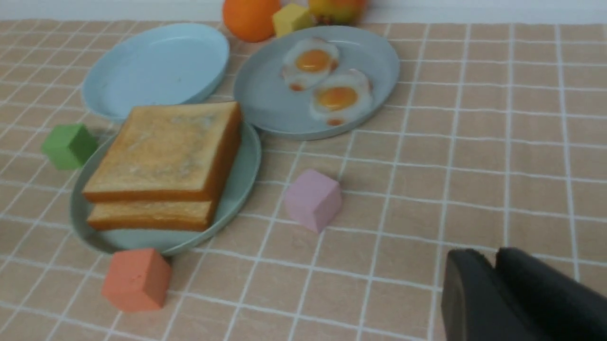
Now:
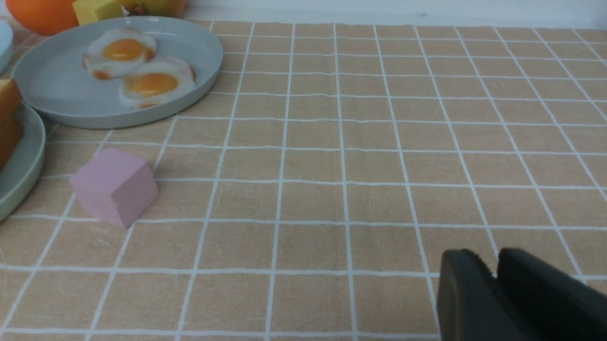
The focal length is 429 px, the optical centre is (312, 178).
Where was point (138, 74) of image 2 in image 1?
[325, 87]
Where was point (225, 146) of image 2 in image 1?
[396, 162]
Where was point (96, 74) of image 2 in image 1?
[292, 85]
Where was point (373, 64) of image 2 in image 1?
[550, 74]
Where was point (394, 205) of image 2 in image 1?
[555, 240]
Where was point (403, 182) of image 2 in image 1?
[567, 213]
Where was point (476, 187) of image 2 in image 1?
out of view
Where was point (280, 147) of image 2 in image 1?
[446, 167]
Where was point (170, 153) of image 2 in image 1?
[350, 167]
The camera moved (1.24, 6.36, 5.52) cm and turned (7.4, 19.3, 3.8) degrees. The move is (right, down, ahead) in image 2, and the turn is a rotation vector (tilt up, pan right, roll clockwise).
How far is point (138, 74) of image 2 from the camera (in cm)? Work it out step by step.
In image 1: (325, 87)
Lens distortion: small
Corrected for the turn = (325, 87) rotated by (-7.4, -19.3, -3.8) degrees = (173, 145)
Disparity in y = 145 − 74 = 71 px
Pixels from centre = 145 − 178 = -33 px
Depth = (focal length × move down − pixels from centre × move ahead) / disparity = (429 × 6.36 − (-33) × 5.52) / 71 = (2728.44 − (-182.16)) / 71 = 2910.6 / 71 = 41.0 cm
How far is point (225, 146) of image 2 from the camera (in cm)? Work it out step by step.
In image 1: (396, 162)
Lens distortion: small
Corrected for the turn = (396, 162) rotated by (-7.4, -19.3, -3.8) degrees = (251, 217)
Disparity in y = 217 − 146 = 71 px
Pixels from centre = 217 − 178 = 39 px
Depth = (focal length × move down − pixels from centre × move ahead) / disparity = (429 × 6.36 − 39 × 5.52) / 71 = (2728.44 − 215.28) / 71 = 2513.16 / 71 = 35.4 cm
